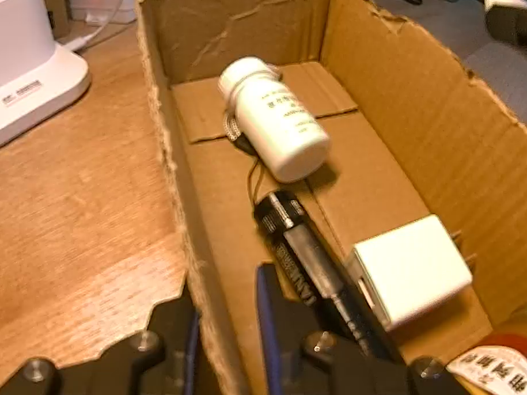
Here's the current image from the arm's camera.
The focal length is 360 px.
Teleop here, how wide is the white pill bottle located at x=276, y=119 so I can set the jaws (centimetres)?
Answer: 2.9 centimetres
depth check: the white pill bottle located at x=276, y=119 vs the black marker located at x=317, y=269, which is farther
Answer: The white pill bottle
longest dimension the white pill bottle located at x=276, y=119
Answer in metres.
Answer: 0.066 metres
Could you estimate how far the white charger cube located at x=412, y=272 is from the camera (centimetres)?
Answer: 11.3 centimetres
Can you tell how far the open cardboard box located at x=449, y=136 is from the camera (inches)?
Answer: 5.4 inches
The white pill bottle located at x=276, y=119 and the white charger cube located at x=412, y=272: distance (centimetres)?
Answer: 8.5 centimetres
